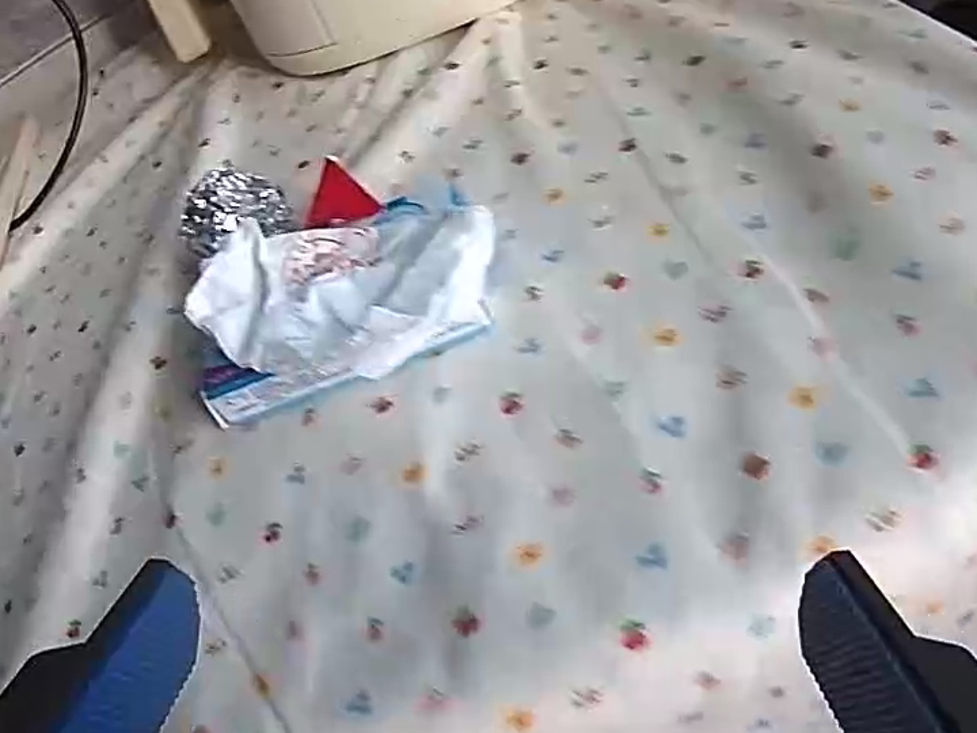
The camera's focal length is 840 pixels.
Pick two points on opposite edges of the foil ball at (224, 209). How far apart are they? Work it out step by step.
Real size ≈ 4.7 cm
Opposite edges: (180, 225), (280, 189)
Size in pixels = √((280 - 180)² + (225 - 189)²) = 106 px
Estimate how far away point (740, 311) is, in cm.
25.2
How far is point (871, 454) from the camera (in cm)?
20.5
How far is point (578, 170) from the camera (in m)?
0.323
